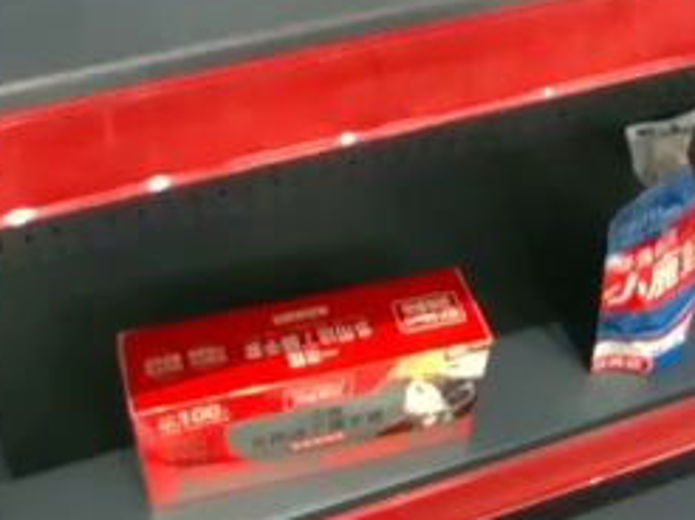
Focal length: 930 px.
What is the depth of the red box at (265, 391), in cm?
59.8
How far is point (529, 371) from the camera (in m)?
0.735
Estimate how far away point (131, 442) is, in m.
0.699
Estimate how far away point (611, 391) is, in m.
0.720
